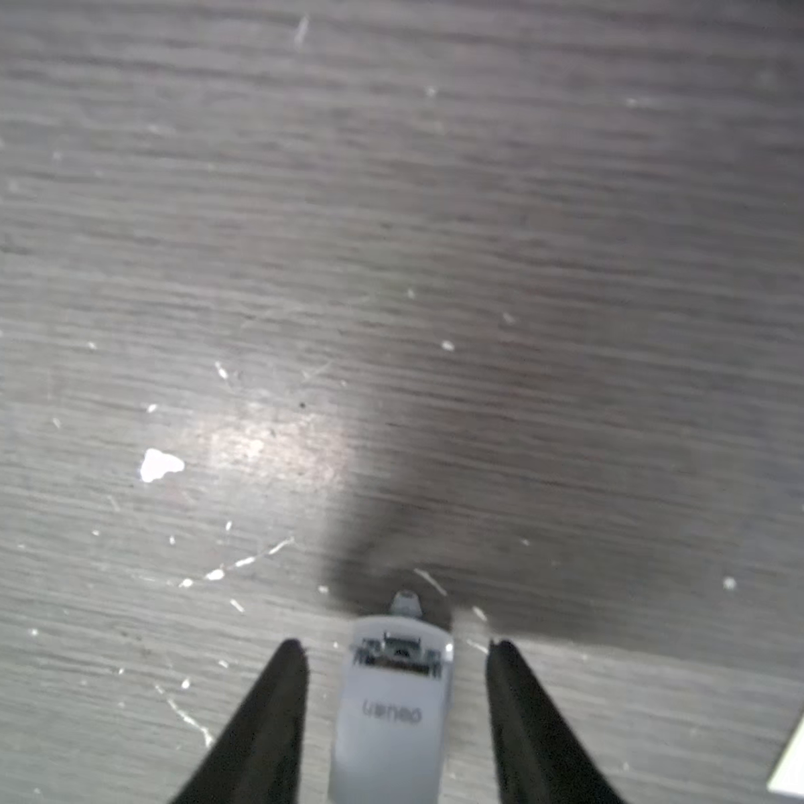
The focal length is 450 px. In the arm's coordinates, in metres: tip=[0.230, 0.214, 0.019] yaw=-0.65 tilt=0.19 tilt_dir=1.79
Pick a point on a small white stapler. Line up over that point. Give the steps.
Small white stapler: pixel (392, 711)
Spot straight below the gripper: (412, 662)
Error right in the picture ~ -0.002 m
Error up in the picture ~ 0.001 m
Picture right, in the arm's axes = (cos(yaw), sin(yaw)) = (cos(-0.65), sin(-0.65)) = (0.796, -0.605)
Picture up, in the arm's axes = (-sin(yaw), cos(yaw)) = (0.605, 0.796)
Move = error right * picture right + error up * picture up = -0.002 * (0.796, -0.605) + 0.001 * (0.605, 0.796) = (-0.001, 0.002) m
Goal = tip + move = (0.230, 0.214) + (-0.001, 0.002) = (0.229, 0.216) m
Distance to move = sqrt((-0.001)**2 + 0.002**2) = 0.002 m
Lined up before moving (within 0.02 m)? 0.002 < 0.02, so yes
